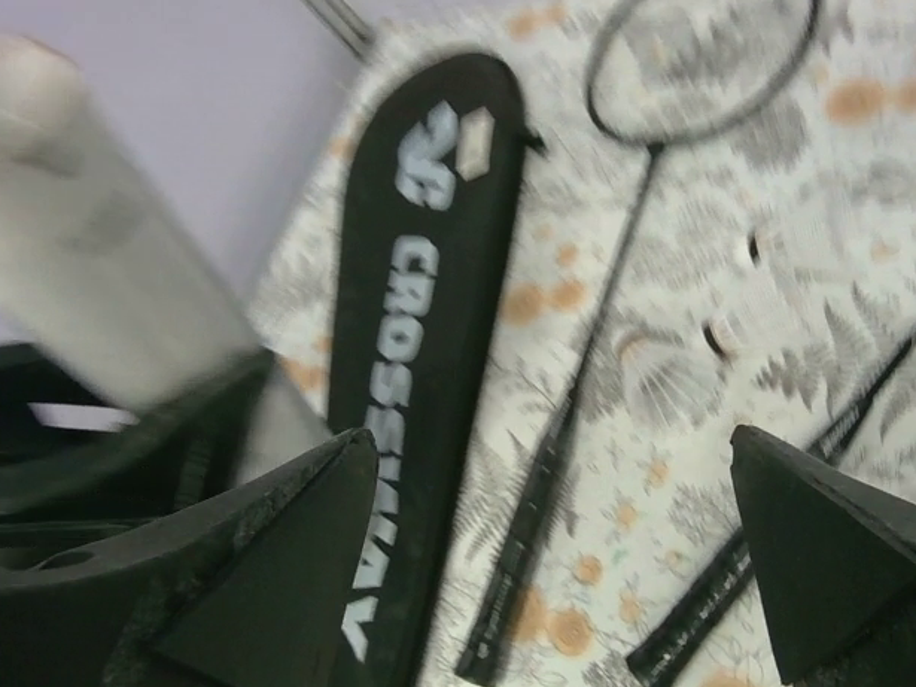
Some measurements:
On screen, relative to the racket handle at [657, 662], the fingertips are higher.
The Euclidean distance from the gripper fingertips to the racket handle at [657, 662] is 253 mm.
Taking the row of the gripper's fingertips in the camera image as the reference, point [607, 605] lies below it.
